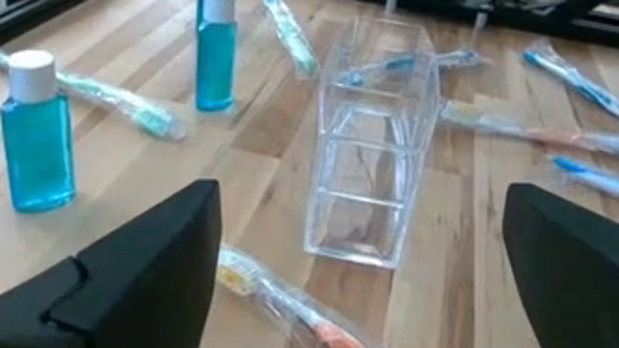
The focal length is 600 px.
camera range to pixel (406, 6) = 71.3cm.
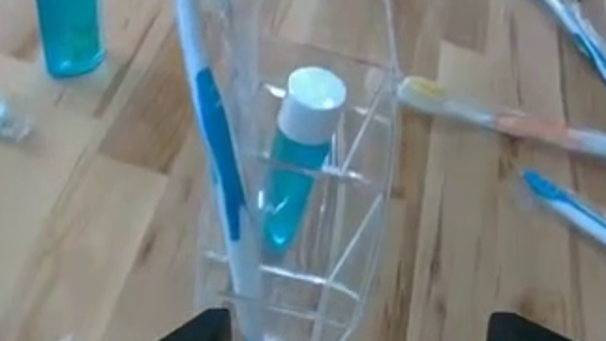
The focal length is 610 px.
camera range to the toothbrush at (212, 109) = 20.4cm.
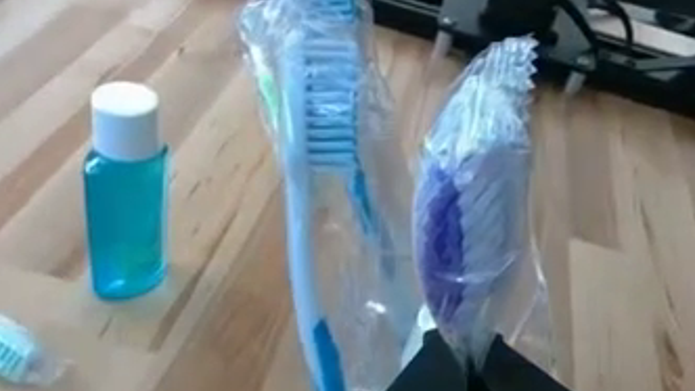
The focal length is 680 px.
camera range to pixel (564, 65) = 52.8cm.
